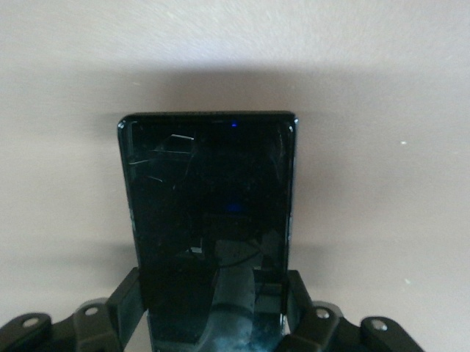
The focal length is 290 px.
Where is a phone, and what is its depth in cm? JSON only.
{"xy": [209, 175], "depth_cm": 11.6}
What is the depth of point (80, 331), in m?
0.10
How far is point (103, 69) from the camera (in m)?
0.12
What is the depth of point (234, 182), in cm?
11.7
